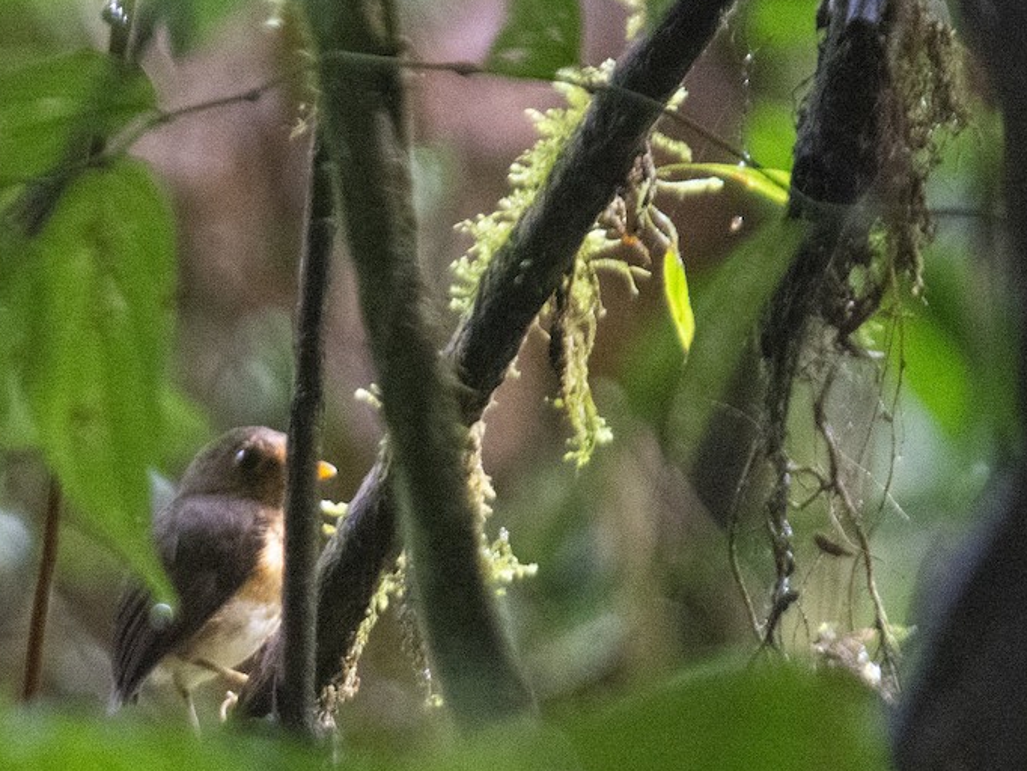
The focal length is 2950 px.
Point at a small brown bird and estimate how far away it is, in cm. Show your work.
Pixel: (210, 571)
Endpoints: (115, 708), (270, 429)
Apparent span = √((270 - 115)² + (708 - 429)²) = 319 px
True span ≈ 9.5 cm
Distance = focal length · true span / apparent span = 2950 · 9.5 / 319 = 87.9 cm
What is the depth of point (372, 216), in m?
0.45
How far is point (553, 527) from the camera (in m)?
0.78
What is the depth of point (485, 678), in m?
0.43
